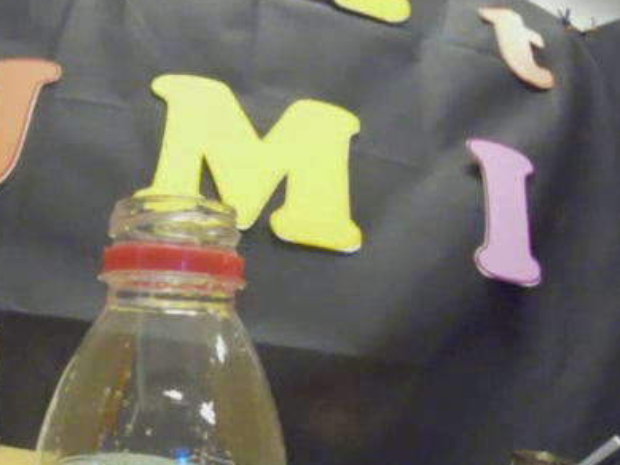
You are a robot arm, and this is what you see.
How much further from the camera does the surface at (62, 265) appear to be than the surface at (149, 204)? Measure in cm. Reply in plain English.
About 52.5 centimeters further away.
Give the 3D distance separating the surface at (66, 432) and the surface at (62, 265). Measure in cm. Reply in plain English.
About 61.2 centimeters apart.
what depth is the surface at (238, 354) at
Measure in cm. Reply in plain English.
10.7 centimeters, roughly.
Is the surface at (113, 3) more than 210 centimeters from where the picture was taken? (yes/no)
No
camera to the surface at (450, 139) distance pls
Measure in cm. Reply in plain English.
The depth is 97.4 centimeters.
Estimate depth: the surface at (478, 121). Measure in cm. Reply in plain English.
Roughly 101.9 centimeters from the viewpoint.
